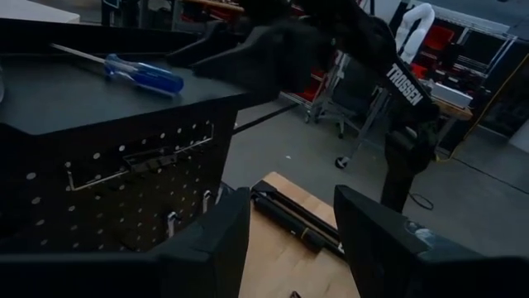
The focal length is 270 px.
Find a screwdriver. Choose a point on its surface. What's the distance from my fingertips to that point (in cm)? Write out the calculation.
Where the fingertips would meet: at (290, 198), depth ~ 11.0 cm
Screwdriver: at (141, 74), depth ~ 32.8 cm
Ahead = object depth - fingertip depth = 32.8 - 11.0 = 21.8 cm
Right of the fingertips ~ -16.4 cm
Down from the fingertips ~ -11.4 cm
Distance = sqrt(ahead**2 + right**2 + down**2) = sqrt(21.8**2 + (-16.4)**2 + (-11.4)**2) = 29.6 cm
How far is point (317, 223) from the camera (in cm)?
77.3
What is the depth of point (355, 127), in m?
3.623
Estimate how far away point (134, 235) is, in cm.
44.4
